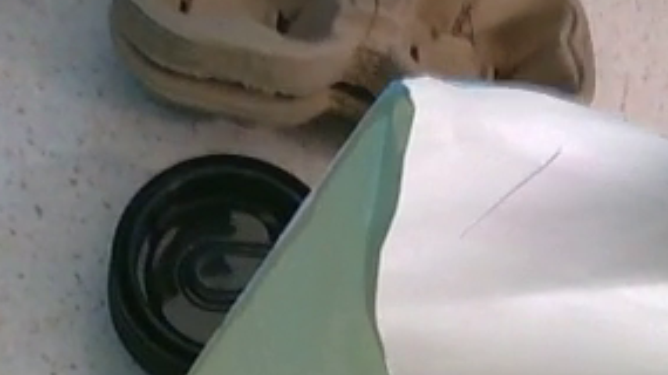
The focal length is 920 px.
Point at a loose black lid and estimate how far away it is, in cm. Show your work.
Position in the image: (198, 266)
Endpoints: (120, 341), (246, 158)
Size in the image = sqrt((246 - 120)^2 + (341 - 158)^2) = 222 px
True size: about 8.6 cm
Distance = focal length * true size / size in the image = 920 * 8.6 / 222 = 35.6 cm
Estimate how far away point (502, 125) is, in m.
0.15
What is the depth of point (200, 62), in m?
0.36
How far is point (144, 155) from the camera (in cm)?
41.9
